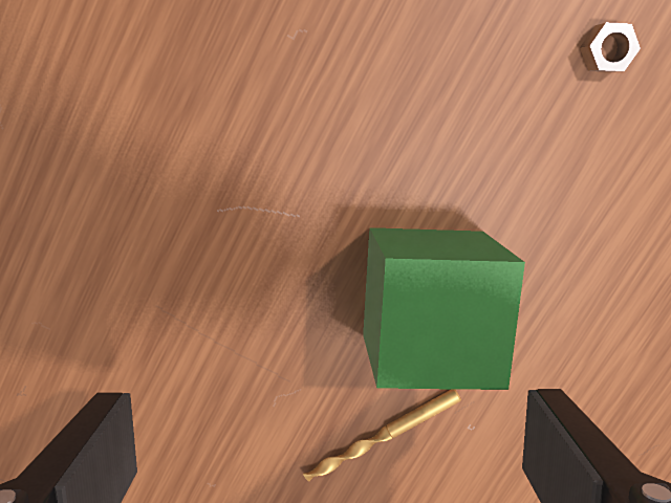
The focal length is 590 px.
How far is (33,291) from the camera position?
7.24 inches

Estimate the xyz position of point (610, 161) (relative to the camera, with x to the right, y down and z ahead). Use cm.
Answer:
(8.6, -2.8, 18.4)

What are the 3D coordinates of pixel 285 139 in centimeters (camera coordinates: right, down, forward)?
(-1.5, -3.3, 17.7)

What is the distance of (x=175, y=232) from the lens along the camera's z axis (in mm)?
182

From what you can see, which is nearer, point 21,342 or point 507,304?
point 507,304

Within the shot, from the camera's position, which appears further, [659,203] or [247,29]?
[659,203]

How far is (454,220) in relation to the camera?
18.6 centimetres

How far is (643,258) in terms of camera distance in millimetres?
193

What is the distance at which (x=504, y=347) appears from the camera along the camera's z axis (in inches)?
6.22

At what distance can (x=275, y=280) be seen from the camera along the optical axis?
0.615ft

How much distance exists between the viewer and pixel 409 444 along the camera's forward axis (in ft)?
0.67

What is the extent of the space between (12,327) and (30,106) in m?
0.07

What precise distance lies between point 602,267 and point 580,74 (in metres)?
0.06

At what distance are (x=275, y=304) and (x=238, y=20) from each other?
86mm

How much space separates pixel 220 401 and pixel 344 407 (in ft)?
0.14

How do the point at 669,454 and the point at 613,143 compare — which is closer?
the point at 613,143

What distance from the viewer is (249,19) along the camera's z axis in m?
0.17

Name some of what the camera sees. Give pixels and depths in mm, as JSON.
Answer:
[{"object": "nut", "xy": [623, 51], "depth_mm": 172}, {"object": "block", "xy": [440, 309], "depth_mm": 154}]
